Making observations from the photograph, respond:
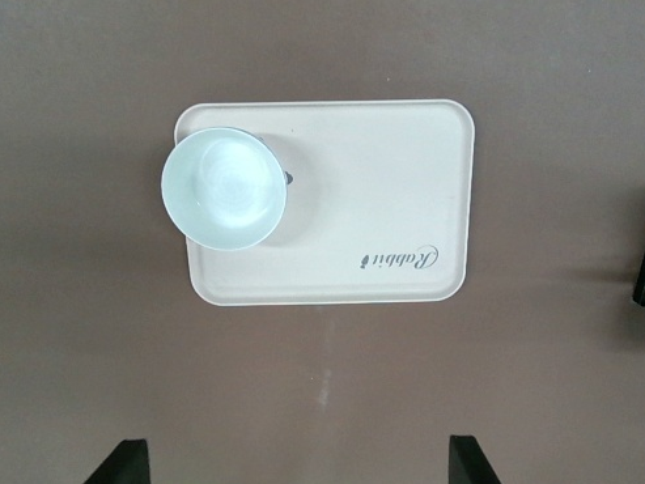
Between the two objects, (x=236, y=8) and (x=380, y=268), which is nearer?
(x=236, y=8)

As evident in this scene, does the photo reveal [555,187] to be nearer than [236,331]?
Yes

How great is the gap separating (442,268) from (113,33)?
16.51 inches

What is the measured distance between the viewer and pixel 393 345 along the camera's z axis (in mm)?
600

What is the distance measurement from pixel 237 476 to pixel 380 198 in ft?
1.352

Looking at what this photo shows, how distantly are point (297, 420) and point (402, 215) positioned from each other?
29.1 cm

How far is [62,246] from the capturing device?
1.867 feet

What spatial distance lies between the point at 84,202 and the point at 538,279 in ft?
1.683

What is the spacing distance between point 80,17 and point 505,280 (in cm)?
52.2

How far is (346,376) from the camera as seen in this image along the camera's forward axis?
61.3cm

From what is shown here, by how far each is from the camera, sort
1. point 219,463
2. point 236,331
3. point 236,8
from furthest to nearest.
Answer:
1. point 219,463
2. point 236,331
3. point 236,8

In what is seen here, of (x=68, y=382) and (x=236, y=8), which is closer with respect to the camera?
(x=236, y=8)

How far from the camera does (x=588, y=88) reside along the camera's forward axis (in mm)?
513

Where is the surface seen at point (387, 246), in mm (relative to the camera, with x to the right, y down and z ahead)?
(73, 5, 563)

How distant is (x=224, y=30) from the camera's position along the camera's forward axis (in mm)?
502

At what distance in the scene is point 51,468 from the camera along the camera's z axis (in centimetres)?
65.8

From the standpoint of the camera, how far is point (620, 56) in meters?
0.503

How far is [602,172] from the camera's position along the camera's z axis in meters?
0.537

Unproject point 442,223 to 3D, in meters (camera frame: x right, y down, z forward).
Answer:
(0.132, -0.020, 0.554)

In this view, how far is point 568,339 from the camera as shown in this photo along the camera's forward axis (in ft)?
1.954

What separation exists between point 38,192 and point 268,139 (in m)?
0.257

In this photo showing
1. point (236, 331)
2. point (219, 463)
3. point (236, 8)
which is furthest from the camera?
point (219, 463)

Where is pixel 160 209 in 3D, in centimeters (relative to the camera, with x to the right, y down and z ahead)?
(-17.6, -3.4, 55.5)
